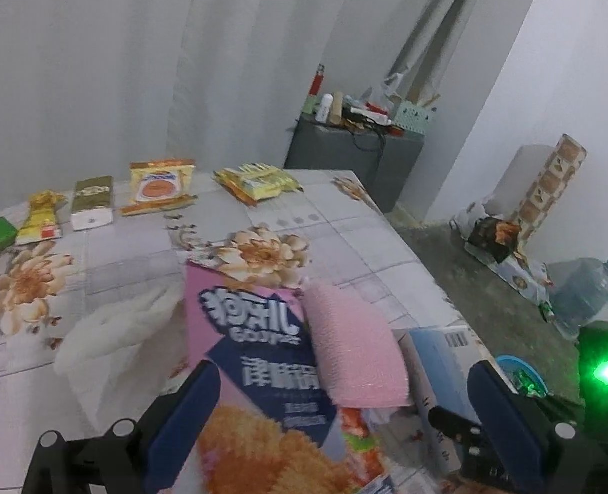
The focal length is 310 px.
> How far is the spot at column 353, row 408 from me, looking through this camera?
205 mm
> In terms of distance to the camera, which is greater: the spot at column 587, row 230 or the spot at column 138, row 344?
the spot at column 587, row 230
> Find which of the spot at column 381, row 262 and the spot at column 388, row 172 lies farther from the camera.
the spot at column 388, row 172
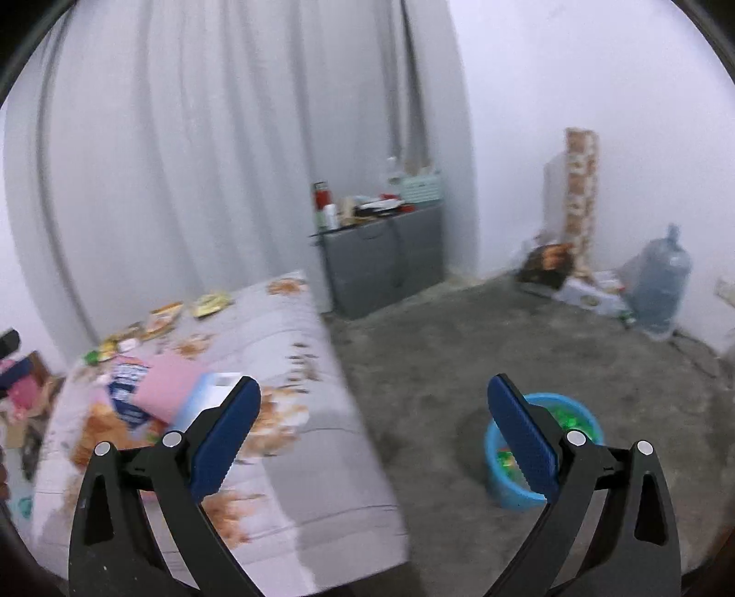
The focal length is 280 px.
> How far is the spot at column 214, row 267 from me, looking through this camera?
1065 mm
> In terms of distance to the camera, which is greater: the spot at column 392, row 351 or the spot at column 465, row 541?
the spot at column 392, row 351
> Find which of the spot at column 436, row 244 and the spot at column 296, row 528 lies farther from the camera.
the spot at column 436, row 244
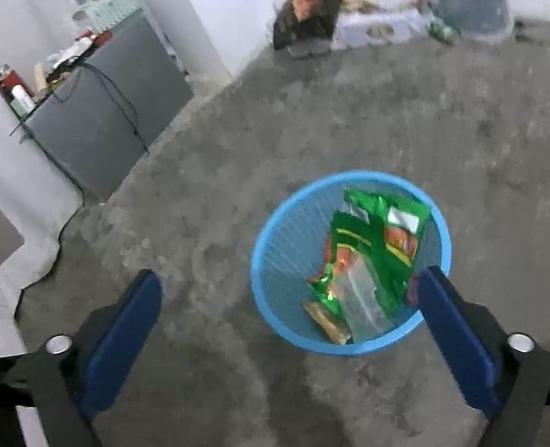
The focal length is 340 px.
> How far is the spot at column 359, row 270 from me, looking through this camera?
514 mm
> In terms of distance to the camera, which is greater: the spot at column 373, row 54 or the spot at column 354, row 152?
the spot at column 373, row 54
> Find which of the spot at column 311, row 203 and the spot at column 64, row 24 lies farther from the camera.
the spot at column 64, row 24
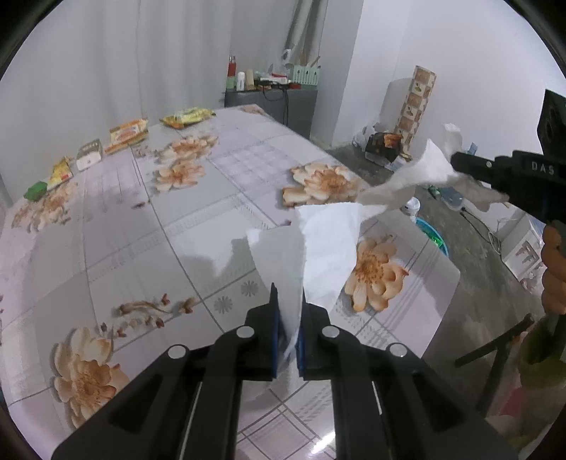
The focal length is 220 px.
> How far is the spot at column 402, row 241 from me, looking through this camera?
235 mm
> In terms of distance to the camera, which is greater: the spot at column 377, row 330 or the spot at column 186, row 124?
the spot at column 186, row 124
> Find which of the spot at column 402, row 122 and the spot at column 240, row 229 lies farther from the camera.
the spot at column 402, row 122
